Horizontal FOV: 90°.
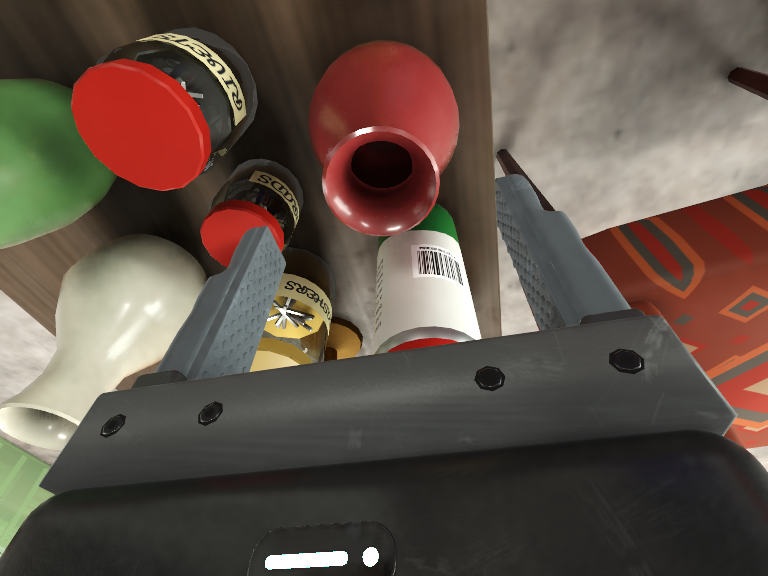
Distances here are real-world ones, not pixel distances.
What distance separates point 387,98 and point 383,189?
4.7 cm

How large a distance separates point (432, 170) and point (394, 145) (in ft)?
0.400

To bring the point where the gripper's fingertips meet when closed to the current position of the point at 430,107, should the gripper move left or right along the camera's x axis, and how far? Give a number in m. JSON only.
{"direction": "right", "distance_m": 0.026}

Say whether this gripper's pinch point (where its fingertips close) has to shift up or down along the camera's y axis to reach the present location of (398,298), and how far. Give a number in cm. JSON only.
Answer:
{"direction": "down", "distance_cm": 3.2}

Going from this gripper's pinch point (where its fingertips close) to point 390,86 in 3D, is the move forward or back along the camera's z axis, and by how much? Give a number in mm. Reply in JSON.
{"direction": "forward", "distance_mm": 46}

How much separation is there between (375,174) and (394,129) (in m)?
0.121

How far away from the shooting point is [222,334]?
0.363 ft

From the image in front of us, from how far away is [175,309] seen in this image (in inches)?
11.80

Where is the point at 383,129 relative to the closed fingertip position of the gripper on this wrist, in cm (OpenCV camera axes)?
(0.1, -4.2, 1.1)

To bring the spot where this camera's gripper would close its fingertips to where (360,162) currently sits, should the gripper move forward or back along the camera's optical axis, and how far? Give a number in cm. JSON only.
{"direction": "forward", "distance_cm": 13.1}

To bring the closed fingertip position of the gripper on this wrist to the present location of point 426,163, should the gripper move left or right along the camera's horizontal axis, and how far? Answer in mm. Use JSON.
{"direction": "right", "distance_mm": 20}

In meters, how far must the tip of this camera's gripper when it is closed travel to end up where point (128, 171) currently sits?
0.151

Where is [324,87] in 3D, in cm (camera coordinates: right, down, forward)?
(-3.4, -11.3, 21.5)

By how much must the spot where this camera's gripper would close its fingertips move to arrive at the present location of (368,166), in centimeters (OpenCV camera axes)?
(-1.1, -6.5, 13.3)

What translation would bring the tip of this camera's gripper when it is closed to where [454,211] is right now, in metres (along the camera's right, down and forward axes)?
(0.061, -0.039, 0.172)

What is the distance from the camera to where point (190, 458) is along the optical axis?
2.51 inches

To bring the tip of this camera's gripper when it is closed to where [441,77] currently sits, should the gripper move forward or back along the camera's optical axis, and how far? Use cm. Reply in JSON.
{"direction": "forward", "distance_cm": 6.3}

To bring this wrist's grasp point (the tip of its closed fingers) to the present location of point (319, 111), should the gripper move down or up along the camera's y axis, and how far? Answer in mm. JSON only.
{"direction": "up", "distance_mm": 75}

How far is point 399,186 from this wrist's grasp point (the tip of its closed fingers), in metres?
0.072

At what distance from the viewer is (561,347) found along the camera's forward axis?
0.063 m
